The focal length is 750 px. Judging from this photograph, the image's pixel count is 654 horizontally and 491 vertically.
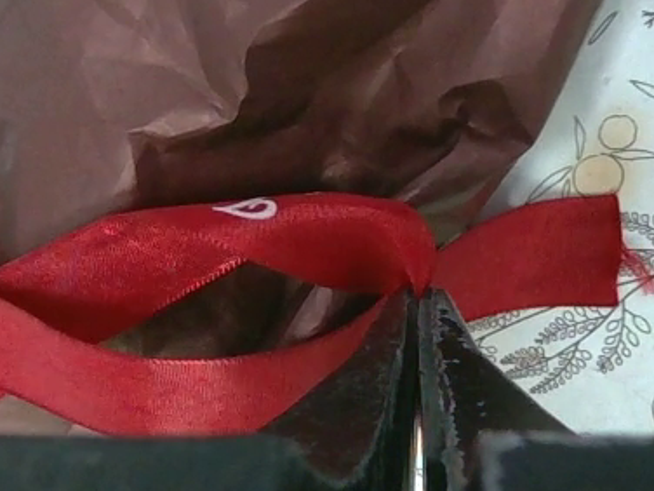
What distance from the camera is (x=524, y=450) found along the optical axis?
3.2 cm

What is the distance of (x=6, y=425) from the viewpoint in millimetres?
196

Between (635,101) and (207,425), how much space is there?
11.4 cm

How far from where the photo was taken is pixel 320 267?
0.151 meters

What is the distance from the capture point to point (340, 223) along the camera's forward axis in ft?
0.474

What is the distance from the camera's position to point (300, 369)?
151 millimetres

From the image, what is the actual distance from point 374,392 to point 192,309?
85mm

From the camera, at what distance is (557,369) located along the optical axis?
0.176 metres

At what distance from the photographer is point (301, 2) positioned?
0.127 meters

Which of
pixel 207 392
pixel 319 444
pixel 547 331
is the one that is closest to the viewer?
pixel 319 444

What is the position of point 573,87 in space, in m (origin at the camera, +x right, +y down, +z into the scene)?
(0.056, -0.036, 0.164)

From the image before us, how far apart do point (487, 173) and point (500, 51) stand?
0.084 ft

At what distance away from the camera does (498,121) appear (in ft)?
0.466

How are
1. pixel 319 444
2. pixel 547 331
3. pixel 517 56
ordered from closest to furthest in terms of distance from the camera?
pixel 319 444, pixel 517 56, pixel 547 331

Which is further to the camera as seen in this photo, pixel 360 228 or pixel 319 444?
pixel 360 228

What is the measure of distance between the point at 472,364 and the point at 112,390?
0.091 meters

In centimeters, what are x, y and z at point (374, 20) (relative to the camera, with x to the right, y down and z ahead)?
(0.9, -4.0, 13.3)

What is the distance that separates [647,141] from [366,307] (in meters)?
0.071

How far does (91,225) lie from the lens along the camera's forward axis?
0.160 m

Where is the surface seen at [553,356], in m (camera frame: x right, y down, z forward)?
(0.054, 0.026, 0.176)

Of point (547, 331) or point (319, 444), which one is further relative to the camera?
point (547, 331)

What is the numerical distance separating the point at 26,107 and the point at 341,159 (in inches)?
2.72
